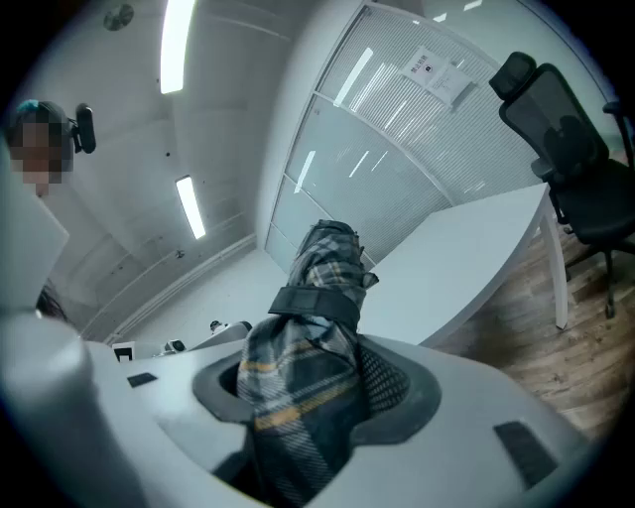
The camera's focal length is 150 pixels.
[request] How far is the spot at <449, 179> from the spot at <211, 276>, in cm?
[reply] 385.7 centimetres
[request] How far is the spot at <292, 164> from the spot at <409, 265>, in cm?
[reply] 173.3 centimetres
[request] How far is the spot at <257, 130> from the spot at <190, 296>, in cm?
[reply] 315.7 centimetres
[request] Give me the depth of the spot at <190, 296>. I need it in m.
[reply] 2.412 metres
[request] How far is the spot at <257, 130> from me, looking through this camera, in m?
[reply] 1.634 metres
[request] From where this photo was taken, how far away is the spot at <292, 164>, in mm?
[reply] 1691 millimetres
